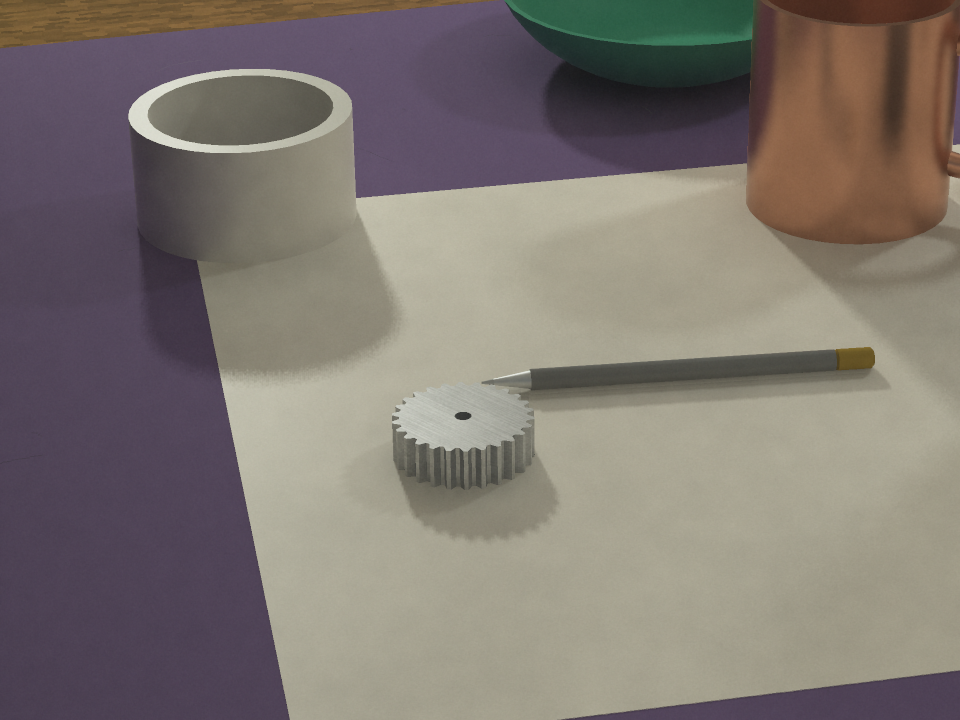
> please estimate depth for point 114,101
[inches]
45.8
> Of point 824,9 and the pen seen at 689,369, which sits deeper in the scene?
point 824,9
> So which is further, the bowl seen at 647,28 or the gear seen at 463,435?
bowl
> distance camera point 826,208
[inches]
39.8
> Could you estimate how far point 364,111 is from the camera? [inches]
45.2
